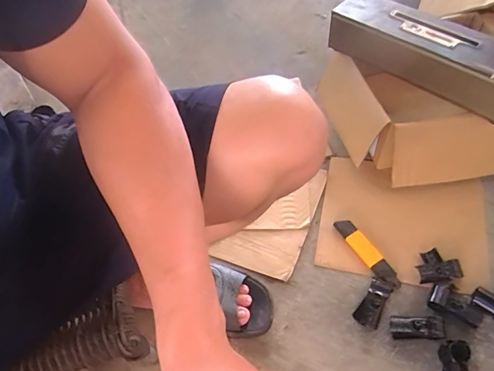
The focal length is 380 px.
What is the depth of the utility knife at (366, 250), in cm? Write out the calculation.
Edges: (340, 220), (398, 287)
Physical size across the view: about 16.1 cm
Size in pixels = sqrt((398 - 340)^2 + (287 - 220)^2) = 89 px
Depth = focal length * physical size / size in pixels = 380 * 16.1 / 89 = 68.7 cm
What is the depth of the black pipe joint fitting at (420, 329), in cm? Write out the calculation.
Edges: (389, 327), (445, 328)
Physical size across the view: about 8.8 cm
Size in pixels = sqrt((445 - 389)^2 + (328 - 327)^2) = 56 px
Depth = focal length * physical size / size in pixels = 380 * 8.8 / 56 = 59.7 cm
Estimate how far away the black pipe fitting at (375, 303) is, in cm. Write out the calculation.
Edges: (385, 281), (363, 326)
Physical size across the view: about 8.2 cm
Size in pixels = sqrt((385 - 363)^2 + (326 - 281)^2) = 50 px
Depth = focal length * physical size / size in pixels = 380 * 8.2 / 50 = 62.3 cm
